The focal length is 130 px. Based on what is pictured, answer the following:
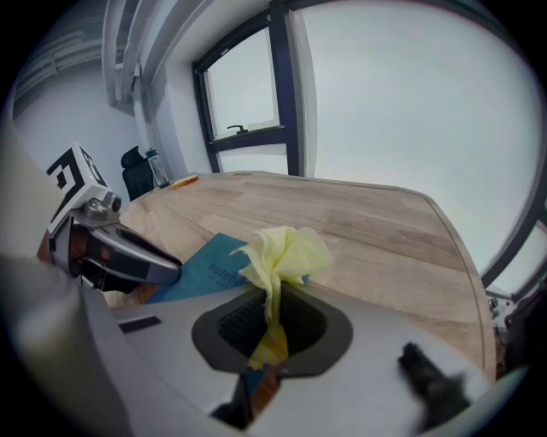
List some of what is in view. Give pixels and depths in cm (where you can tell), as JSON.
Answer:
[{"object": "dark office chair", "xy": [132, 171]}, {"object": "yellow cloth", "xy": [282, 257], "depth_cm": 10.6}, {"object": "notebook", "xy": [208, 268], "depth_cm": 13.8}]

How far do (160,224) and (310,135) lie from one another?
2.693 feet

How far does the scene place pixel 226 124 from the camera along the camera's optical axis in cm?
94.0

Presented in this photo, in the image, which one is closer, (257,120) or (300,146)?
(300,146)

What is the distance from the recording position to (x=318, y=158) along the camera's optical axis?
2.377 ft

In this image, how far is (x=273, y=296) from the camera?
0.092 m

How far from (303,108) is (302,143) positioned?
0.206 metres

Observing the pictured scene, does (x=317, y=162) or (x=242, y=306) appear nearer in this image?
(x=242, y=306)

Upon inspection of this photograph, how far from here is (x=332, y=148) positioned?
64.3cm

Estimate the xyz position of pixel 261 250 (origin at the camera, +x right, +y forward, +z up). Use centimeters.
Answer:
(-1.1, 10.4, -2.6)

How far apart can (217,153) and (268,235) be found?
136.6cm

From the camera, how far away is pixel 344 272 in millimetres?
125

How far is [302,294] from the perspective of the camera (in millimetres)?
80

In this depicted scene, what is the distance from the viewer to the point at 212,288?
116mm

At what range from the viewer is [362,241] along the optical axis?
15.7 centimetres

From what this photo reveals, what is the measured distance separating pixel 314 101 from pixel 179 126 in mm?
1108

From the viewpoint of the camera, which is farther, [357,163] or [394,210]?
[357,163]

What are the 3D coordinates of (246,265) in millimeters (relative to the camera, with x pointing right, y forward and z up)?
(-32, 136, -51)
